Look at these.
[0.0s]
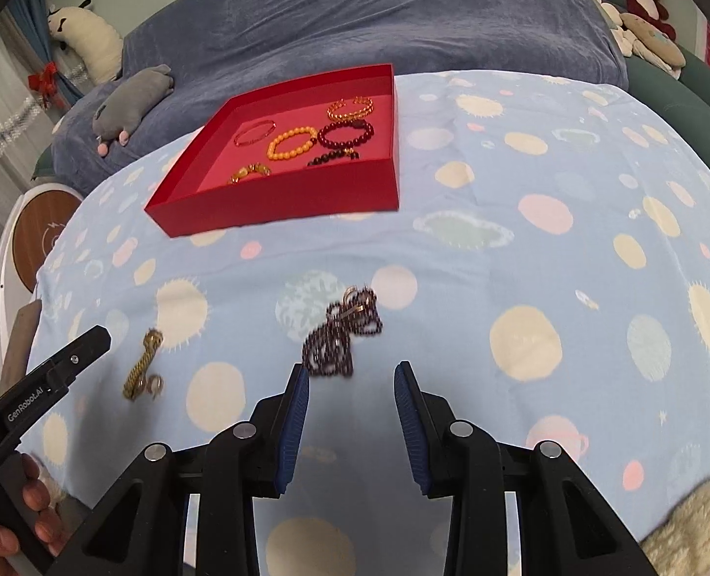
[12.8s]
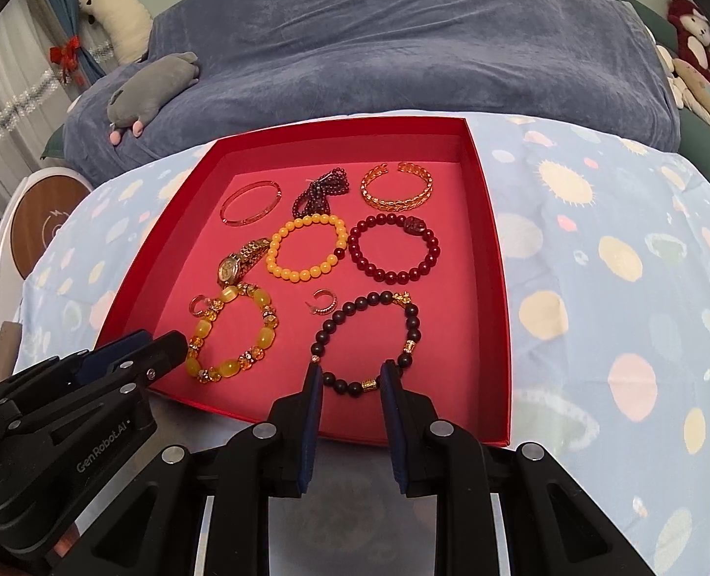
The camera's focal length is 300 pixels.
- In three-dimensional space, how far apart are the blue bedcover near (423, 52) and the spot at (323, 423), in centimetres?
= 88.5
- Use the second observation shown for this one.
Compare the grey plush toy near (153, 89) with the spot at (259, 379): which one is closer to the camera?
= spot at (259, 379)
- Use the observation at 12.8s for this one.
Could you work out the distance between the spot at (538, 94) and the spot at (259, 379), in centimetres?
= 87.1
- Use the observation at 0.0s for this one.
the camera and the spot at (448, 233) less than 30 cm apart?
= yes
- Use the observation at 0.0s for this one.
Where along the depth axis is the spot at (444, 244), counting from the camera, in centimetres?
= 20.3
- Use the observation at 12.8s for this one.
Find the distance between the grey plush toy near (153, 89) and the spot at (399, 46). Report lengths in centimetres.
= 85.3
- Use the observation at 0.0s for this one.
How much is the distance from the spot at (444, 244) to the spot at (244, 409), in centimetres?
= 17.1
